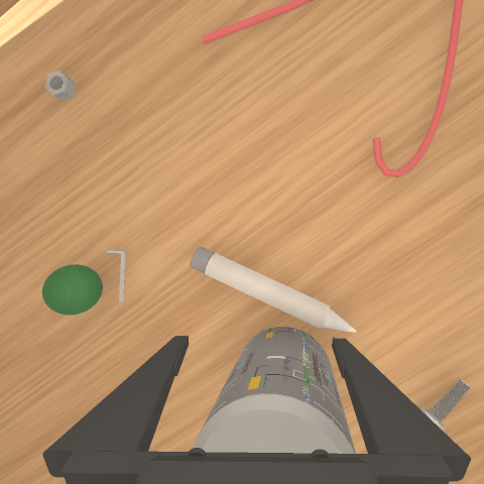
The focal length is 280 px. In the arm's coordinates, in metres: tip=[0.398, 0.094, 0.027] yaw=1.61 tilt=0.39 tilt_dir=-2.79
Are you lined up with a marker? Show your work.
Marker: at (267, 290)
Going straight down, the gripper lands at: (274, 305)
Gap right in the picture ~ -0.003 m
Gap up in the picture ~ 0.014 m
Picture right, in the arm's axes = (cos(yaw), sin(yaw)) = (cos(1.61), sin(1.61)) = (-0.039, 0.999)
Picture up, in the arm's axes = (-sin(yaw), cos(yaw)) = (-0.999, -0.039)
Move = gap right * picture right + gap up * picture up = -0.003 * (-0.039, 0.999) + 0.014 * (-0.999, -0.039) = (-0.014, -0.004) m
New position = tip + move = (0.398, 0.094) + (-0.014, -0.004) = (0.384, 0.090) m
Length of the move = sqrt((-0.014)**2 + (-0.004)**2) = 0.015 m
Lined up (within 0.02 m)? 0.015 < 0.02, so yes
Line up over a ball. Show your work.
Ball: at (72, 289)
Going straight down, the gripper lands at: (274, 305)
Gap right in the picture ~ -0.148 m
Gap up in the picture ~ 0.013 m
Picture right, in the arm's axes = (cos(yaw), sin(yaw)) = (cos(1.61), sin(1.61)) = (-0.039, 0.999)
Picture up, in the arm's axes = (-sin(yaw), cos(yaw)) = (-0.999, -0.039)
Move = gap right * picture right + gap up * picture up = -0.148 * (-0.039, 0.999) + 0.013 * (-0.999, -0.039) = (-0.007, -0.148) m
New position = tip + move = (0.398, 0.094) + (-0.007, -0.148) = (0.391, -0.054) m
Length of the move = sqrt((-0.007)**2 + (-0.148)**2) = 0.148 m
Already lined up (within 0.02 m)? 0.148 >= 0.02, so no
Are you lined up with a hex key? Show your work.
Hex key: at (122, 270)
Going straight down, the gripper lands at: (274, 305)
Gap right in the picture ~ -0.129 m
Gap up in the picture ~ 0.024 m
Picture right, in the arm's axes = (cos(yaw), sin(yaw)) = (cos(1.61), sin(1.61)) = (-0.039, 0.999)
Picture up, in the arm's axes = (-sin(yaw), cos(yaw)) = (-0.999, -0.039)
Move = gap right * picture right + gap up * picture up = -0.129 * (-0.039, 0.999) + 0.024 * (-0.999, -0.039) = (-0.019, -0.130) m
New position = tip + move = (0.398, 0.094) + (-0.019, -0.130) = (0.379, -0.036) m
Length of the move = sqrt((-0.019)**2 + (-0.130)**2) = 0.131 m
Lined up (within 0.02 m)? 0.131 >= 0.02, so no
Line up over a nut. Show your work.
Nut: at (56, 84)
Going straight down, the gripper lands at: (274, 305)
Gap right in the picture ~ -0.195 m
Gap up in the picture ~ 0.187 m
Picture right, in the arm's axes = (cos(yaw), sin(yaw)) = (cos(1.61), sin(1.61)) = (-0.039, 0.999)
Picture up, in the arm's axes = (-sin(yaw), cos(yaw)) = (-0.999, -0.039)
Move = gap right * picture right + gap up * picture up = -0.195 * (-0.039, 0.999) + 0.187 * (-0.999, -0.039) = (-0.179, -0.202) m
New position = tip + move = (0.398, 0.094) + (-0.179, -0.202) = (0.219, -0.108) m
Length of the move = sqrt((-0.179)**2 + (-0.202)**2) = 0.270 m
Already lined up (within 0.02 m)? 0.270 >= 0.02, so no
